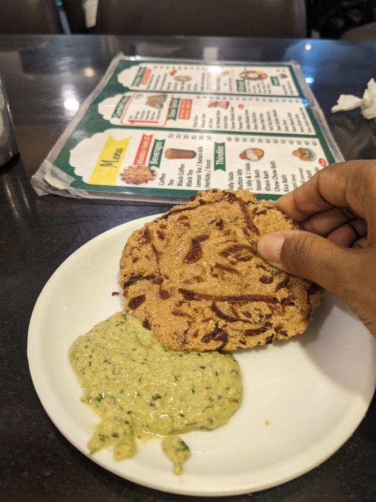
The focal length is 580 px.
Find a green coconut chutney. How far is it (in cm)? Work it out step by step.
Position in the image: (151, 387)
Endpoints: (71, 362), (233, 413)
Size in the image = √((233 - 71)² + (413 - 362)²) = 170 px
Actual size ≈ 7.9 cm
Depth = focal length × actual size / size in the image = 580 × 7.9 / 170 = 27.0 cm
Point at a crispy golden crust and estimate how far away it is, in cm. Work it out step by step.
Position in the image: (214, 276)
Endpoints: (122, 254), (318, 301)
Size in the image = √((318 - 122)² + (301 - 254)²) = 202 px
Actual size ≈ 10.4 cm
Depth = focal length × actual size / size in the image = 580 × 10.4 / 202 = 29.9 cm
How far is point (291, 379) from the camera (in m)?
0.279
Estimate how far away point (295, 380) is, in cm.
27.8
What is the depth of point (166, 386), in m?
0.268
